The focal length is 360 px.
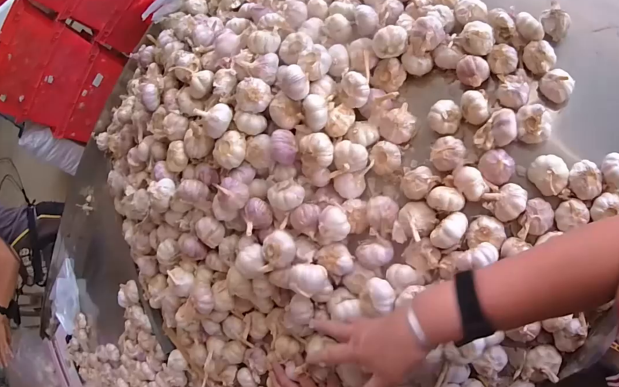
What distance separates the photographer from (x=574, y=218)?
375 mm

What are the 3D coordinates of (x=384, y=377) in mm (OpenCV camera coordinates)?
(61, 179, 306)

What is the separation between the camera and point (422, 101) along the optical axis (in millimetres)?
544

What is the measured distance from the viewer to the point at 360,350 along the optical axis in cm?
33.9

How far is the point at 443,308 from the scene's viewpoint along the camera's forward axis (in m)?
0.289

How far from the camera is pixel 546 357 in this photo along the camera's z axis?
0.367 metres

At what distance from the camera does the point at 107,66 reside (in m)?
1.856

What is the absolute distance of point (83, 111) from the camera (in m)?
1.871

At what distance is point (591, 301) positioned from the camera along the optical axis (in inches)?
8.59

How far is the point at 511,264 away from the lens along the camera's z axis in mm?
256
